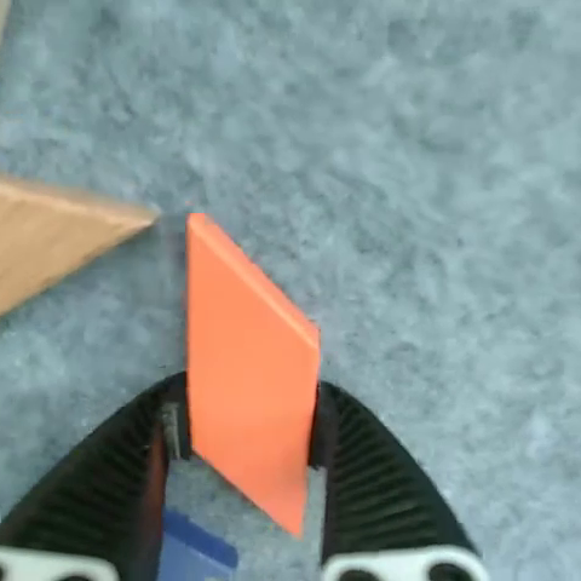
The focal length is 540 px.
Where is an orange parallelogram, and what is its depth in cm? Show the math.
Location: (246, 362)
Opposite edges: (186, 374), (318, 373)
Size in the image = sqrt((318 - 186)^2 + (374 - 373)^2) = 132 px
True size ≈ 2.6 cm
Depth = focal length * true size / size in the image = 540 * 2.6 / 132 = 10.6 cm
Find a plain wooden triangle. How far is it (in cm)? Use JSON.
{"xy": [13, 242], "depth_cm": 10.0}
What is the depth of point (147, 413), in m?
0.106
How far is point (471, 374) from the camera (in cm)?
11.9
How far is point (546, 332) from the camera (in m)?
0.116
